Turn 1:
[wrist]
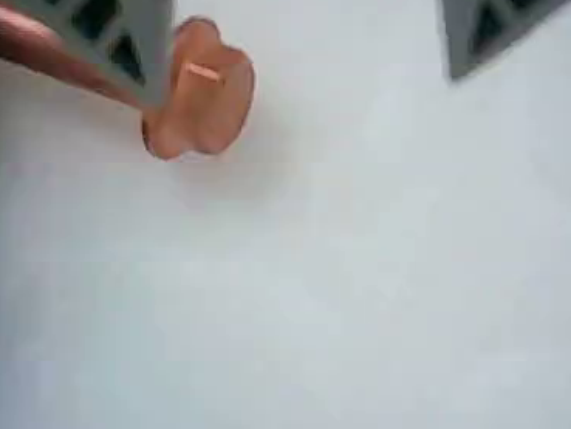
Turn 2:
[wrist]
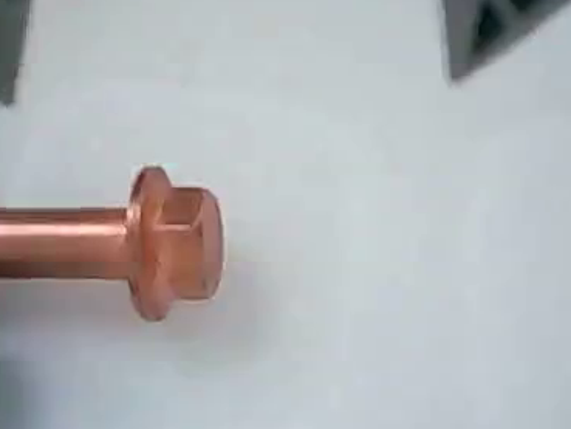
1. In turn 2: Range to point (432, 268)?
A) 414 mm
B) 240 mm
B
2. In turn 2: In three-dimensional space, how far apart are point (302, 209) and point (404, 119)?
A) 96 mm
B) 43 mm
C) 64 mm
B
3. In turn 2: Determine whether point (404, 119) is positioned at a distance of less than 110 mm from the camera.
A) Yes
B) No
B
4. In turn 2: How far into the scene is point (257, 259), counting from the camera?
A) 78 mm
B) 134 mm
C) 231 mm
C
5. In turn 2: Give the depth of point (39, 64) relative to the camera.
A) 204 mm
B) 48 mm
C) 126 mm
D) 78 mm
A
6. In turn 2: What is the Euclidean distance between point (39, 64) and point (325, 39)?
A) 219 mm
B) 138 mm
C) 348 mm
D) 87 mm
D
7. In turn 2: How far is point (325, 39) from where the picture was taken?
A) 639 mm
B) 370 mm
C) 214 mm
C
